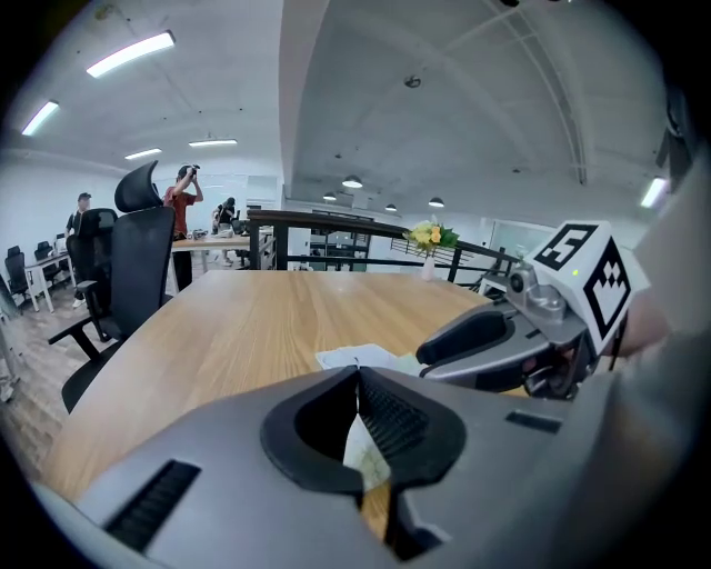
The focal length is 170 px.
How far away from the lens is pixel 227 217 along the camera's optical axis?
286.7cm

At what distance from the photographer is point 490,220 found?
4157 millimetres

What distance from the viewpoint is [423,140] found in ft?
10.14

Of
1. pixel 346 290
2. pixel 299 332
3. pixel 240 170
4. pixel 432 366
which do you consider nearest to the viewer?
pixel 432 366

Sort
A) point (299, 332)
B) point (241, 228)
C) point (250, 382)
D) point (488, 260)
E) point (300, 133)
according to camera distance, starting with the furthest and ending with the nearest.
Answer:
point (488, 260)
point (300, 133)
point (241, 228)
point (299, 332)
point (250, 382)

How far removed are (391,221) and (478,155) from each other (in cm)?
387.5

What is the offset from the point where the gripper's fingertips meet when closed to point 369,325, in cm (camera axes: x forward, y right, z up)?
(26.8, 2.6, -4.0)

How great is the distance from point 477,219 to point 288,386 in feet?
20.63

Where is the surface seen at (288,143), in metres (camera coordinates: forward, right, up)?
(1.967, -0.977, 2.084)

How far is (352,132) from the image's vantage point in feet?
10.54

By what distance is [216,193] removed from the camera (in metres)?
3.54

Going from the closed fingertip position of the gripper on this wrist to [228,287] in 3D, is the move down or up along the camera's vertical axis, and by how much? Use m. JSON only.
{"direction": "up", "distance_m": 0.045}

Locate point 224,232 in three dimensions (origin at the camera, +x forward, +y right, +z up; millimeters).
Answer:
(1705, -1572, 630)

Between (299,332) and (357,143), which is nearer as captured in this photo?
(299,332)

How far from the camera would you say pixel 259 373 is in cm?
20.5

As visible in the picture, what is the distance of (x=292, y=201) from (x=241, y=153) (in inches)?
112.61

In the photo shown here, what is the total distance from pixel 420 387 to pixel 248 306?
429 millimetres

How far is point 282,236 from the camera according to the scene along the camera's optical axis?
83.0 cm

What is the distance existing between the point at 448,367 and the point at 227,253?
14.985ft

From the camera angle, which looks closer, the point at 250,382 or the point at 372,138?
the point at 250,382

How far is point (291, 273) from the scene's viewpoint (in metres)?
0.68

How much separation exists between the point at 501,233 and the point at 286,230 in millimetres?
5850

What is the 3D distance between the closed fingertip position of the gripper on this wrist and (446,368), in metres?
0.07

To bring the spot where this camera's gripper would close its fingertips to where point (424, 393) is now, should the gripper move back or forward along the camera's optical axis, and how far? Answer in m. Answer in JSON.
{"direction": "back", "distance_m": 0.047}

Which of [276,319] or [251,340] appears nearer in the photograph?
[251,340]

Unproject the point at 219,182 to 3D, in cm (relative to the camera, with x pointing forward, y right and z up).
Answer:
(350.4, -374.9, 283.3)

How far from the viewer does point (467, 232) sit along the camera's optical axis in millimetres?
4722
